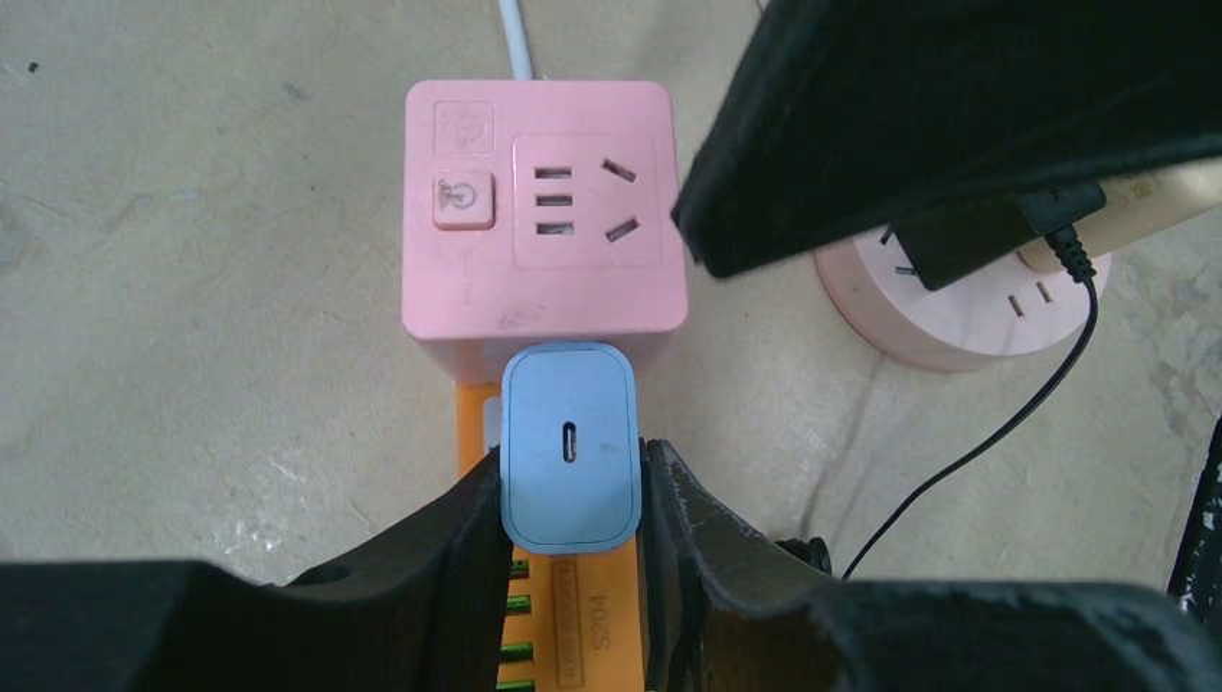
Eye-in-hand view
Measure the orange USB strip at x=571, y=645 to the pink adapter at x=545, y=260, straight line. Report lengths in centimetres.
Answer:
9.7 centimetres
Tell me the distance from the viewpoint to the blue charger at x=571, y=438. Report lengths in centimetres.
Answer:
12.5 centimetres
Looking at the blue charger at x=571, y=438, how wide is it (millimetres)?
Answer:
27 millimetres
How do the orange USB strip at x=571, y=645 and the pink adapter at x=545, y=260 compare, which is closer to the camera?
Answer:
The pink adapter
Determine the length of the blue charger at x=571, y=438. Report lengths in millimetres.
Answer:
41 millimetres
